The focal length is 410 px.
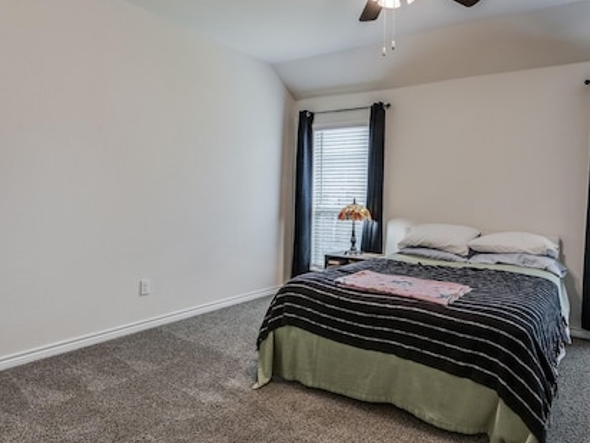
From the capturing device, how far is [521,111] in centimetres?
341

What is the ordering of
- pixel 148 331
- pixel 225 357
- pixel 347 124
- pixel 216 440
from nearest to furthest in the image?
pixel 216 440 < pixel 225 357 < pixel 148 331 < pixel 347 124

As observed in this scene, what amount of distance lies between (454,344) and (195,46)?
10.6 ft

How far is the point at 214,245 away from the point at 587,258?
323cm

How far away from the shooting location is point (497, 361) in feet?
5.80

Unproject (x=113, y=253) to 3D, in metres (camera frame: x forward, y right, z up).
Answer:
(3.31, -1.34, -0.23)

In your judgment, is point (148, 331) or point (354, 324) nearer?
point (354, 324)

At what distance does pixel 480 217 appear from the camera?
3663mm

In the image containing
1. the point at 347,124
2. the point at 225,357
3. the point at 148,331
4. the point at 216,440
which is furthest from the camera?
the point at 347,124

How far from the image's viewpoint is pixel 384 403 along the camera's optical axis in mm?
2216

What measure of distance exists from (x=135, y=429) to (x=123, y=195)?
1.80 meters

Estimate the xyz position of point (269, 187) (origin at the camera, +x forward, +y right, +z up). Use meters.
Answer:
(4.65, -0.26, 0.39)

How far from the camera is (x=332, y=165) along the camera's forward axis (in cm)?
468

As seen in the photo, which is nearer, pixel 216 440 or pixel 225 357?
pixel 216 440

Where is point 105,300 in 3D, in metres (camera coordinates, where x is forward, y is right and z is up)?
(3.28, -1.39, -0.58)

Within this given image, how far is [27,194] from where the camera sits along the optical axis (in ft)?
9.30

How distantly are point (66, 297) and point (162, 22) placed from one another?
7.32 feet

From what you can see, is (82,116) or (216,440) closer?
(216,440)

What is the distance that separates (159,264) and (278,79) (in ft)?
7.84

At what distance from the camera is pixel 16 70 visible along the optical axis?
2.72 metres

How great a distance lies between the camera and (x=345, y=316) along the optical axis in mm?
2265

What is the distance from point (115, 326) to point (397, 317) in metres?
2.27

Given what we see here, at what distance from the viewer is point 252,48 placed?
4004 millimetres
